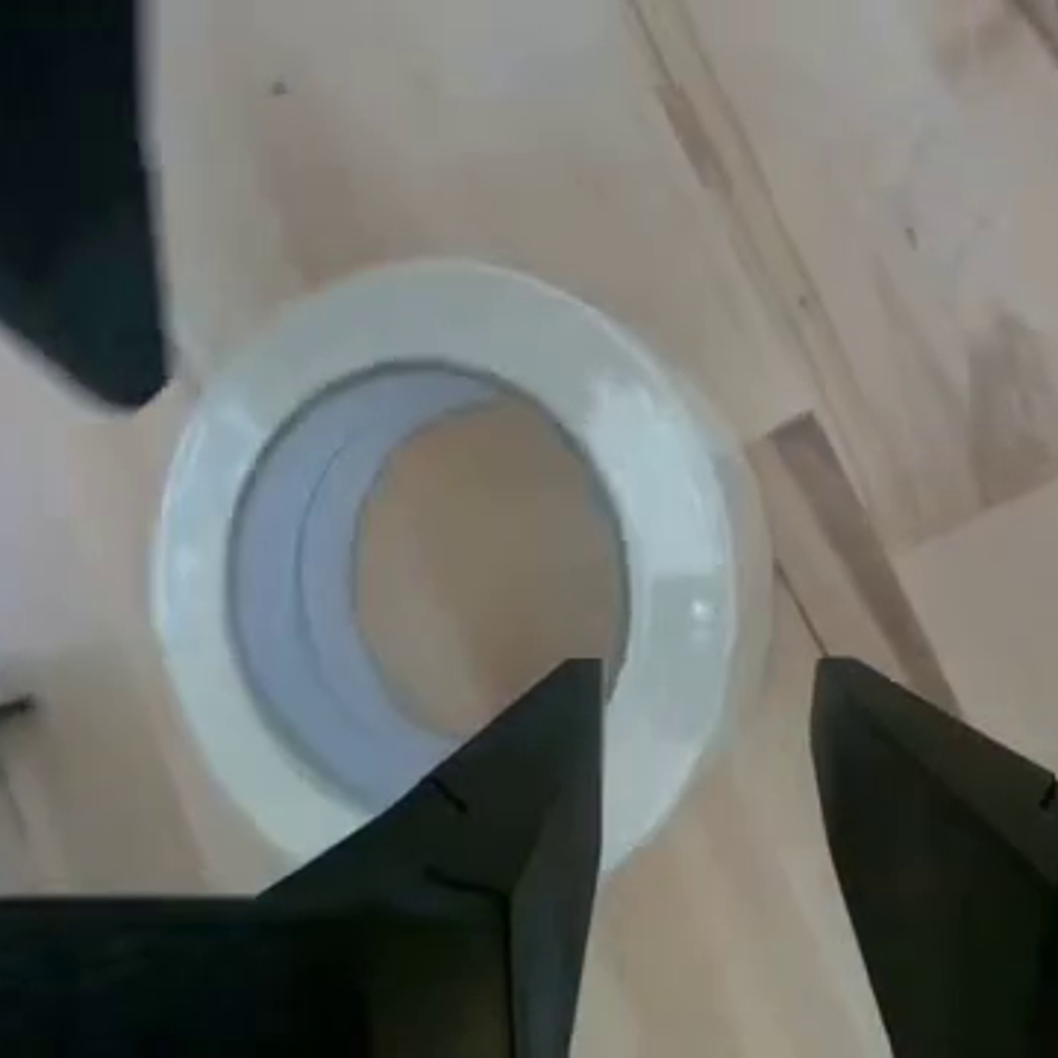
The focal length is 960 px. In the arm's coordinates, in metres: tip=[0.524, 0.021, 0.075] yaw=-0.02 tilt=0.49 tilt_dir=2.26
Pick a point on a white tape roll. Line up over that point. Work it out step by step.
White tape roll: pixel (433, 336)
Spot straight below the gripper: (824, 644)
Gap right in the picture ≈ -0.058 m
Gap up in the picture ≈ 0.054 m
Picture right, in the arm's axes = (cos(yaw), sin(yaw)) = (cos(-0.02), sin(-0.02)) = (1.000, -0.020)
Picture up, in the arm's axes = (-sin(yaw), cos(yaw)) = (0.020, 1.000)
Move = gap right × picture right + gap up × picture up = -0.058 × (1.000, -0.020) + 0.054 × (0.020, 1.000) = (-0.057, 0.055) m
New position = tip + move = (0.524, 0.021) + (-0.057, 0.055) = (0.467, 0.076) m
Distance to move = √((-0.057)² + 0.055²) = 0.079 m
Lined up to begin with (within 0.02 m)? 0.079 ≥ 0.02, so no
